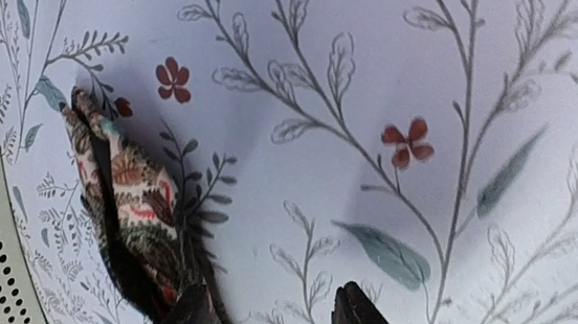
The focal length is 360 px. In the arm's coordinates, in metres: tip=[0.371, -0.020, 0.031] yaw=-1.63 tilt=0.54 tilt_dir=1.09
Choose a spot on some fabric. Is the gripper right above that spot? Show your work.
Fabric: pixel (132, 207)
Spot straight below the gripper: (304, 259)
Error right in the image ≈ -0.060 m
Error up in the image ≈ 0.012 m
Image right, in the arm's axes = (cos(yaw), sin(yaw)) = (cos(-1.63), sin(-1.63)) = (-0.059, -0.998)
Image up, in the arm's axes = (-sin(yaw), cos(yaw)) = (0.998, -0.059)
Move = error right * image right + error up * image up = -0.060 * (-0.059, -0.998) + 0.012 * (0.998, -0.059) = (0.016, 0.059) m
Target = tip + move = (0.371, -0.020) + (0.016, 0.059) = (0.387, 0.039) m
Length of the move = sqrt(0.016^2 + 0.059^2) = 0.061 m
Lined up (within 0.02 m)? 0.061 >= 0.02, so no
